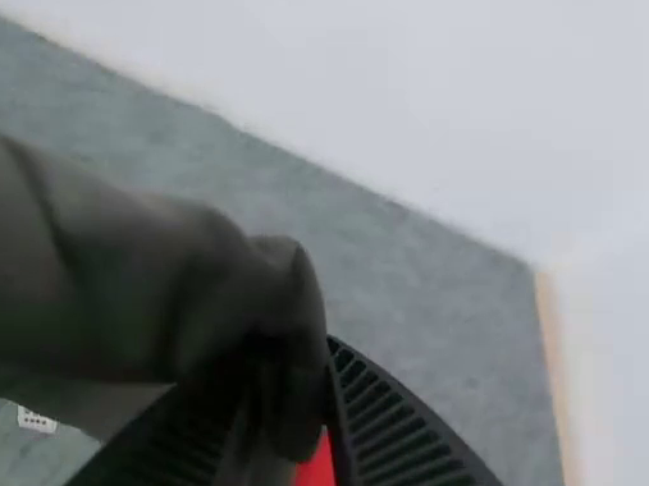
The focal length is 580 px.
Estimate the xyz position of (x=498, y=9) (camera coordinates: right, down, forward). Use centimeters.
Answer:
(12.5, -16.8, 41.7)

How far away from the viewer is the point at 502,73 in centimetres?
46.4

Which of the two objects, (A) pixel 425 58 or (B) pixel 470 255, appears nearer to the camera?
(A) pixel 425 58

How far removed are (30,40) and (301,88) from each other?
21.0cm

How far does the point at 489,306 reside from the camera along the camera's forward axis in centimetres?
58.8

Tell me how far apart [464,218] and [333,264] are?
177 millimetres

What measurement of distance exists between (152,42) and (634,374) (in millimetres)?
513

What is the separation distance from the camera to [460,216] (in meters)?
0.601

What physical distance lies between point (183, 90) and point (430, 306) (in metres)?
0.294

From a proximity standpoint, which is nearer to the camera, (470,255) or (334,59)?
(334,59)

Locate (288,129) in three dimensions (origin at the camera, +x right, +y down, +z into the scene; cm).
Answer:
(-3.2, -10.3, 52.5)

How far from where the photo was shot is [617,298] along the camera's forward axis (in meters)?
0.570

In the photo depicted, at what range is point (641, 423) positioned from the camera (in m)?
0.508

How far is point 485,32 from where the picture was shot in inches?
17.26

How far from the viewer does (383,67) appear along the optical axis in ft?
1.550

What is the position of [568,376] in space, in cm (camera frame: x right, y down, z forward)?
(25.1, 13.7, 58.5)

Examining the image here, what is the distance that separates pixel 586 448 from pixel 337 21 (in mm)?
446

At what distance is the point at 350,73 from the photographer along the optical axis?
1.573ft

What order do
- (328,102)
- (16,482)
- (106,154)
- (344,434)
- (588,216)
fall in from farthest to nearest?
1. (588,216)
2. (328,102)
3. (106,154)
4. (16,482)
5. (344,434)

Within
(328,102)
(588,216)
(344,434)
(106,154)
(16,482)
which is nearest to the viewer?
(344,434)

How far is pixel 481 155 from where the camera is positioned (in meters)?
0.534

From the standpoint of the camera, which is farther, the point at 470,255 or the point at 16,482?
the point at 470,255

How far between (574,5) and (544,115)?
9.9 centimetres
